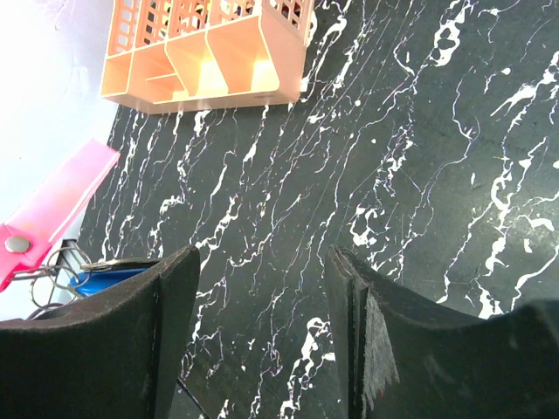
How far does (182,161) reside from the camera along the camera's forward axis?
544 millimetres

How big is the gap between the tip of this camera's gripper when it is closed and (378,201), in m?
0.229

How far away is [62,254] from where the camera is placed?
0.774m

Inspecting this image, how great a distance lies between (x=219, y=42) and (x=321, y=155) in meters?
0.183

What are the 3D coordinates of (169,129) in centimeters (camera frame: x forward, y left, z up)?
(57.3, 18.6, 13.9)

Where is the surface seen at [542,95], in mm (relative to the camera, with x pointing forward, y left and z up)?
(276, -214, 95)

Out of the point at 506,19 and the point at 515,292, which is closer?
the point at 515,292

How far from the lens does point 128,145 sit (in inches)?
25.38

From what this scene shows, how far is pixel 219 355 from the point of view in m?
0.460

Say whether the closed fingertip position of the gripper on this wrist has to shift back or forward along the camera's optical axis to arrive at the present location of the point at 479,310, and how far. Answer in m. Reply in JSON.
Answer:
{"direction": "forward", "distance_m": 0.139}

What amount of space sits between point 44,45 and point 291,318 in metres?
0.610

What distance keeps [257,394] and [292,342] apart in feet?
0.282

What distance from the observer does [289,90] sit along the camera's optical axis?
40.4 centimetres

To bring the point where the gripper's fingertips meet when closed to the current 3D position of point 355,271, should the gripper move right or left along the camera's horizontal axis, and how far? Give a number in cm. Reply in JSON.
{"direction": "right", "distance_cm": 3.2}

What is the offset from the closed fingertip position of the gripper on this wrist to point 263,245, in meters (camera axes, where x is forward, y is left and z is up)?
(0.283, 0.013, -0.025)

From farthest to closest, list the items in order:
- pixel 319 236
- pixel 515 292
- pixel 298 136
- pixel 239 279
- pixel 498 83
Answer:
pixel 239 279, pixel 298 136, pixel 319 236, pixel 498 83, pixel 515 292

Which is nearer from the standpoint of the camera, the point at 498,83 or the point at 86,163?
the point at 86,163

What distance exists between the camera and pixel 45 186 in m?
0.139

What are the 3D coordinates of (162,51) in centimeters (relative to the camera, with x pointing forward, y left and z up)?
(47.0, 16.3, 22.2)

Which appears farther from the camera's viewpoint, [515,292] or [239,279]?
[239,279]

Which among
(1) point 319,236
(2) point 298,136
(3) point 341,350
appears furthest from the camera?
(2) point 298,136

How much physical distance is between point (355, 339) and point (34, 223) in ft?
0.402

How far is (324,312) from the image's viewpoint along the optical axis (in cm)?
37.4

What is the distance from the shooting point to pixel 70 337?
0.174ft

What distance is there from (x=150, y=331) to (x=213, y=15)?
0.409m

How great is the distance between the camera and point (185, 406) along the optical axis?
1.610 feet

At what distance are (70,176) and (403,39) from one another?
33.8 cm
